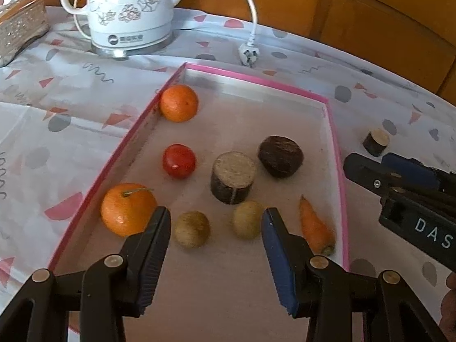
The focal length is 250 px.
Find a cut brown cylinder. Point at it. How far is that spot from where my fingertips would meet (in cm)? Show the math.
Where the fingertips would meet: at (214, 210), depth ≈ 13.1 cm
Cut brown cylinder: at (232, 177), depth ≈ 19.0 cm
Ahead = object depth - fingertip depth = 19.0 - 13.1 = 5.9 cm
Right of the fingertips ≈ 1.4 cm
Down from the fingertips ≈ -1.0 cm
Total distance = sqrt(ahead^2 + right^2 + down^2) = sqrt(5.9^2 + 1.4^2 + (-1.0)^2) = 6.1 cm
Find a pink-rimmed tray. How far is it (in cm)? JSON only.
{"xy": [335, 147], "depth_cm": 22.8}
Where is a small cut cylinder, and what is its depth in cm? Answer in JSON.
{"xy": [375, 141], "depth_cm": 27.3}
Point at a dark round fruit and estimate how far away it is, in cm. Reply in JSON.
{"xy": [279, 156], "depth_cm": 21.8}
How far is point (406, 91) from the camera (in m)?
0.44
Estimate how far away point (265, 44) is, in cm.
45.2
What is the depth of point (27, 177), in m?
0.19
